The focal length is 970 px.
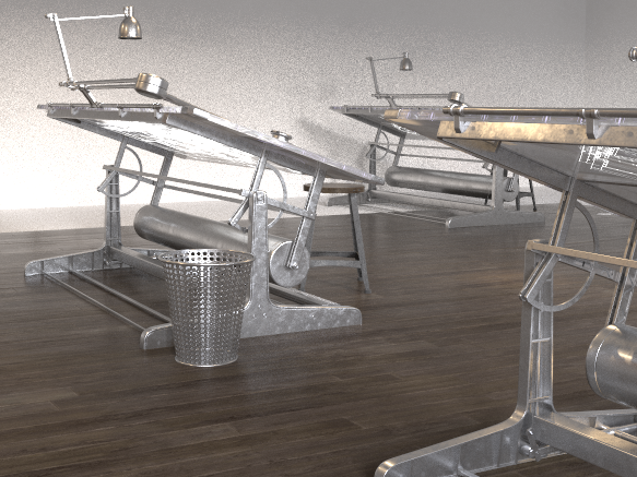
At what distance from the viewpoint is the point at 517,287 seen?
505 cm

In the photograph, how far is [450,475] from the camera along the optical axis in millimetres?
2481

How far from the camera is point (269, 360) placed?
3521mm

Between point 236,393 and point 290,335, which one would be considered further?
point 290,335

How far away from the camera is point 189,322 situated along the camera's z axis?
11.1 ft

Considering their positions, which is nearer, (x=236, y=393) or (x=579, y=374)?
(x=236, y=393)

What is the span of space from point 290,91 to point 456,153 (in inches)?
87.4

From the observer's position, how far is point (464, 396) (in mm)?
3161

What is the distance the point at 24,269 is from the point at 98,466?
2831 millimetres

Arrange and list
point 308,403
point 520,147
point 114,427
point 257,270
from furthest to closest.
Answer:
point 257,270, point 308,403, point 114,427, point 520,147

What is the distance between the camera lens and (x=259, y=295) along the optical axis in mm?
3855

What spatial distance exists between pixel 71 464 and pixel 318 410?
2.62 ft

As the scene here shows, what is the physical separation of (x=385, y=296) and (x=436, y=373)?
135cm

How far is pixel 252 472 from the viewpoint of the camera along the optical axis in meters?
2.47

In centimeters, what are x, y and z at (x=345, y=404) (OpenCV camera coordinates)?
(8, 51, 304)

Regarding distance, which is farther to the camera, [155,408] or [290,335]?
[290,335]

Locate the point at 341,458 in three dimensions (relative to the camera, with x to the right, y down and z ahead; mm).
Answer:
(57, 573, 2583)

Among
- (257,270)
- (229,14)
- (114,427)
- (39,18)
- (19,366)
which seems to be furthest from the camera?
(229,14)

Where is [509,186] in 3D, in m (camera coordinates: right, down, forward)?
(1.51, -0.42, 7.80)

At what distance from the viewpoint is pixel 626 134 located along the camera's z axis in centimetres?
178

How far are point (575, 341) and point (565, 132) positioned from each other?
218 centimetres

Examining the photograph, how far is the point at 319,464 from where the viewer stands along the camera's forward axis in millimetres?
2539

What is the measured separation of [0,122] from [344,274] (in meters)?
4.18
